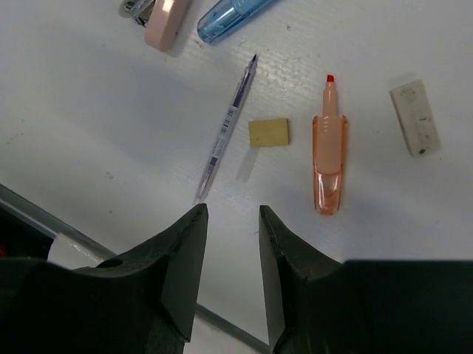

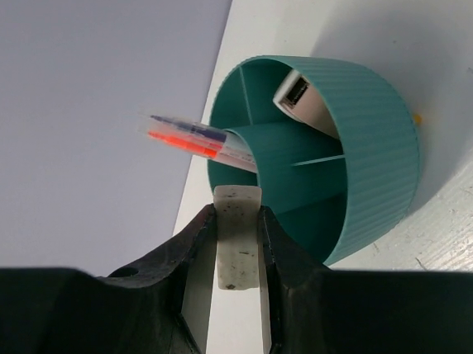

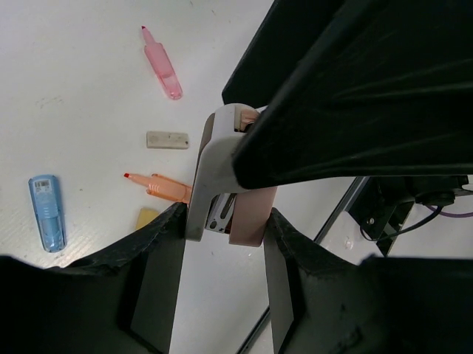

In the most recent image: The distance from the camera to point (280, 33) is 12.6 centimetres.
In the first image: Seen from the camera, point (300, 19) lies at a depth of 22.6 centimetres.
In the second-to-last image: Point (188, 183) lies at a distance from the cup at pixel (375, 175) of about 42.2 centimetres.
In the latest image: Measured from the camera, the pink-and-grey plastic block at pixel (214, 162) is 10.6 centimetres away.
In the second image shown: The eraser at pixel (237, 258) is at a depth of 15.3 centimetres.
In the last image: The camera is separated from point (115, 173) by 35.7 centimetres.
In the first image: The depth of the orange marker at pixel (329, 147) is 23.1 centimetres.
